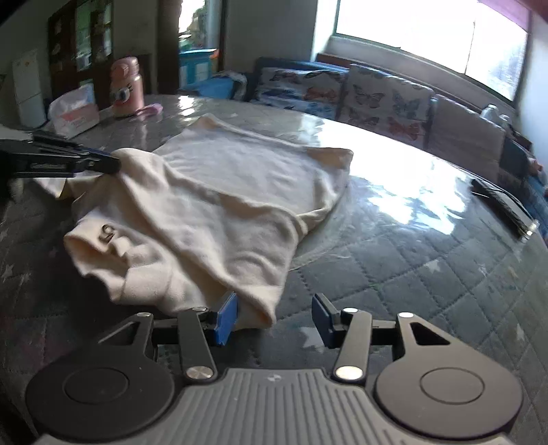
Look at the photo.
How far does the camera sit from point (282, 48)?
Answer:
About 162.8 centimeters.
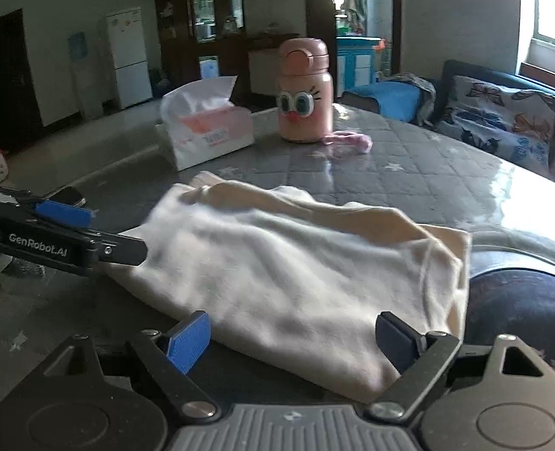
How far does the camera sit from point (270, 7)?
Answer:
About 241.2 centimeters.
